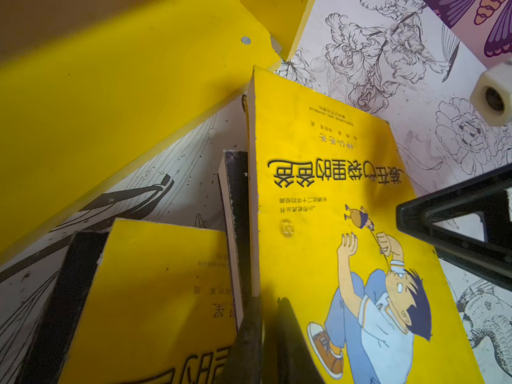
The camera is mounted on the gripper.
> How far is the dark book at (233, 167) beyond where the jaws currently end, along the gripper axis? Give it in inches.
2.4 inches.
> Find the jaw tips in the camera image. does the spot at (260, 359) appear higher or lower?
Lower.
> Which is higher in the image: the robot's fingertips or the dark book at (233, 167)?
The dark book at (233, 167).
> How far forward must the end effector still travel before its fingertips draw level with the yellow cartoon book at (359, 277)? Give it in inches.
1.1 inches.
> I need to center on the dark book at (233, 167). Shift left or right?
Left.
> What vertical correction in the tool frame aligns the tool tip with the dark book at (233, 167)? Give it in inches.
1.5 inches up.
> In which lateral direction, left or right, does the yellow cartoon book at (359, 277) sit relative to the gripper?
Right.
